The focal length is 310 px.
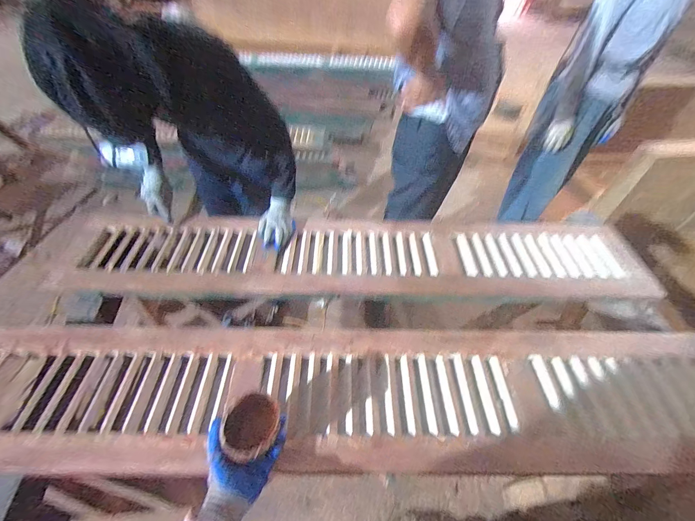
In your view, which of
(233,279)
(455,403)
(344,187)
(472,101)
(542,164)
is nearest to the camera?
(455,403)

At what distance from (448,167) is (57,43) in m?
0.958

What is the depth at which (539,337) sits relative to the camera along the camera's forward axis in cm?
72.3

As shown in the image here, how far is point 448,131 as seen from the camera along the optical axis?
90.9 centimetres

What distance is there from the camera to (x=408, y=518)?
1.030 meters

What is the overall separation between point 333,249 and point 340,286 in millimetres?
132

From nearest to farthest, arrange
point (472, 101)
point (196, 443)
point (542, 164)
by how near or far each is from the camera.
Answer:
point (196, 443) < point (472, 101) < point (542, 164)

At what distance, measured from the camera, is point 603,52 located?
116.5cm

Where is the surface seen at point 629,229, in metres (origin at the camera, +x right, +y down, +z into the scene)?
(1.586, -0.174, 1.724)

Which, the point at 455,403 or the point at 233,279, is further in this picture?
the point at 233,279

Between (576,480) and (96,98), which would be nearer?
(96,98)

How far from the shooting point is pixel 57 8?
1.515ft

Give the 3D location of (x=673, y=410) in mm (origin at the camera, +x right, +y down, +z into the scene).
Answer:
(661, 304, 620)

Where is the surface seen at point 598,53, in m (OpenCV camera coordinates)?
(0.948, -0.783, 1.159)

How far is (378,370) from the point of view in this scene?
0.654m

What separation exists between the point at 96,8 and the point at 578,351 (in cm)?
118.4

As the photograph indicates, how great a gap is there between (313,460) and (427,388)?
261 mm

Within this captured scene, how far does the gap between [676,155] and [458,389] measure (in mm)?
1728

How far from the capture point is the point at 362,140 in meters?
2.572

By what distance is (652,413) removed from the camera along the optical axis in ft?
2.023

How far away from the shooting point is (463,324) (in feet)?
2.480

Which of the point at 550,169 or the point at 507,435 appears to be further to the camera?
the point at 550,169

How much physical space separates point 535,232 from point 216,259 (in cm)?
96.1
